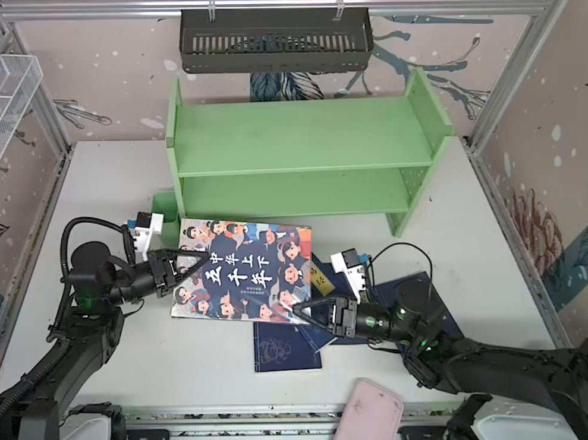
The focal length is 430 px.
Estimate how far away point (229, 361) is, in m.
0.850
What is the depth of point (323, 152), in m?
1.179
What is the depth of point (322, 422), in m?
0.794
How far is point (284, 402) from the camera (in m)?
0.807
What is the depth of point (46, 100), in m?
1.144
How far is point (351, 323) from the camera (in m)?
0.677
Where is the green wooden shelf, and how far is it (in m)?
(310, 157), 0.817 m
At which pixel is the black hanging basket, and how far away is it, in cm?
(213, 41), 95.0 cm
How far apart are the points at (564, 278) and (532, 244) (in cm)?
12.4
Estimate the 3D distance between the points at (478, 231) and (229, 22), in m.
0.774
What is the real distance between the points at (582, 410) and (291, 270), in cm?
42.4
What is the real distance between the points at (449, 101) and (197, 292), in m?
0.863
